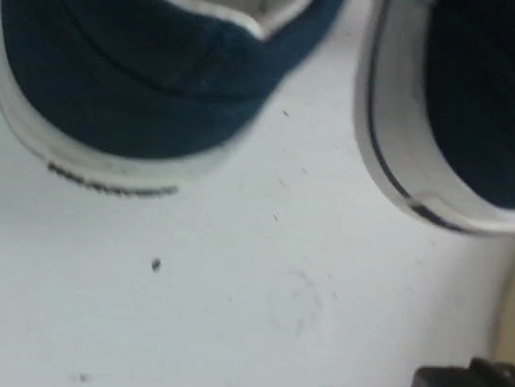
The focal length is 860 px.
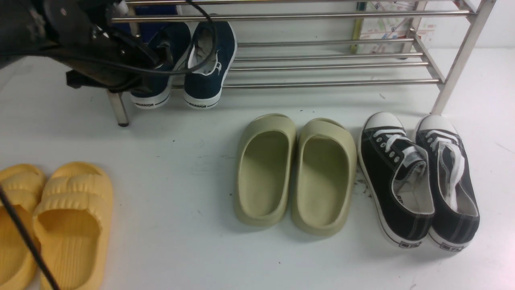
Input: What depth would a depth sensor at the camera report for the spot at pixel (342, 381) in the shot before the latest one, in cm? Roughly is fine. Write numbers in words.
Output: Thirty-one centimetres
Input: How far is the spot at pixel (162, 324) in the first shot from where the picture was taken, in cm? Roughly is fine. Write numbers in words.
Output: Twenty-nine centimetres
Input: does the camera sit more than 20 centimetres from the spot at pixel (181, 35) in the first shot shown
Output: No
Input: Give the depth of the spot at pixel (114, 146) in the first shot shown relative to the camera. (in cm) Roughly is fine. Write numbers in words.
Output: Seventeen centimetres
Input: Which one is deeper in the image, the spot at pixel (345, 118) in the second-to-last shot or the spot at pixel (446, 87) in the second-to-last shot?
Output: The spot at pixel (345, 118) in the second-to-last shot
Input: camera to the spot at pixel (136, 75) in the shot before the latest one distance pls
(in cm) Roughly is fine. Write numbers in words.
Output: Fifteen centimetres
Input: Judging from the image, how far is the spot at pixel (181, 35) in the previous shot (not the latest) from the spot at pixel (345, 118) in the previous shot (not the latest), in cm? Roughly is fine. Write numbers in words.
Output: Nineteen centimetres
